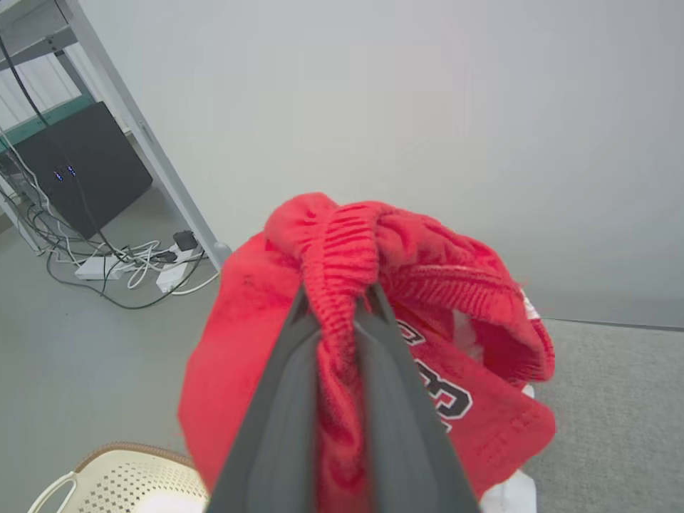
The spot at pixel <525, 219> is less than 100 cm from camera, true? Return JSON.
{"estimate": true}
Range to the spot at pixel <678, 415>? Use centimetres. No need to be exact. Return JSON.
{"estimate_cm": 20}
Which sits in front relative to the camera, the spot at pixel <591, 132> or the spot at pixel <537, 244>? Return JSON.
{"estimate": "spot at pixel <591, 132>"}
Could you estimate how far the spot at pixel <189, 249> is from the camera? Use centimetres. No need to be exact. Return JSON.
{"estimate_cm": 123}
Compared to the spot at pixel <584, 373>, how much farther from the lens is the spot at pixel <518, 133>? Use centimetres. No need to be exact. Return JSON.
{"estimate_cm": 15}
